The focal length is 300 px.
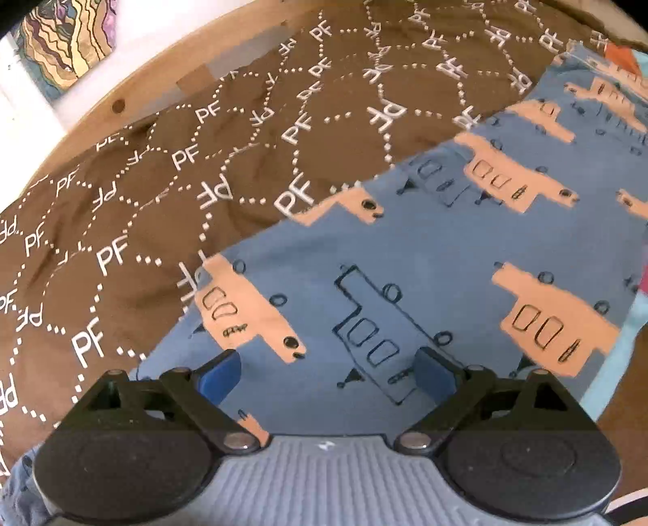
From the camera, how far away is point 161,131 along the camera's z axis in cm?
28.6

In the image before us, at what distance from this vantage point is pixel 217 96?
1.011 ft

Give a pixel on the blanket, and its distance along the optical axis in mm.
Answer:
(162,194), 241 mm

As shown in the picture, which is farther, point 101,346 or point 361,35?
point 361,35

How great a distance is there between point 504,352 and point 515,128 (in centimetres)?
17.7

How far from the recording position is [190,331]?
0.173 metres

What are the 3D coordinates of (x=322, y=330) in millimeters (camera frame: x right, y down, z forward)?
(-3, 28, 165)

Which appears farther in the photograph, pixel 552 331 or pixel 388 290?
pixel 388 290

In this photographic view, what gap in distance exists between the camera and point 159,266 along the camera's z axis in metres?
0.197

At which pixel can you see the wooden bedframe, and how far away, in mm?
(134, 87), 277 mm

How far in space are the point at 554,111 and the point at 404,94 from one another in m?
0.138

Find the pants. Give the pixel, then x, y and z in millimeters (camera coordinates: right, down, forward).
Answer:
(425, 251), at (57, -17, 169)

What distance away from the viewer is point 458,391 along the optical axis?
0.079m

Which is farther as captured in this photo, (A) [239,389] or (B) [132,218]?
(B) [132,218]

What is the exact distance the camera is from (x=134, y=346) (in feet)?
0.583

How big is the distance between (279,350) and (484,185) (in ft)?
0.552

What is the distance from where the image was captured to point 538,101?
18.4 centimetres

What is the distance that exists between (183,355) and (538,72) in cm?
40.6

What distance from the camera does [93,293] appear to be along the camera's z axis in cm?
17.8

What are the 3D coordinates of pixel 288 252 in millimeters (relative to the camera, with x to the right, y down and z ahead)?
(-24, -17, 183)
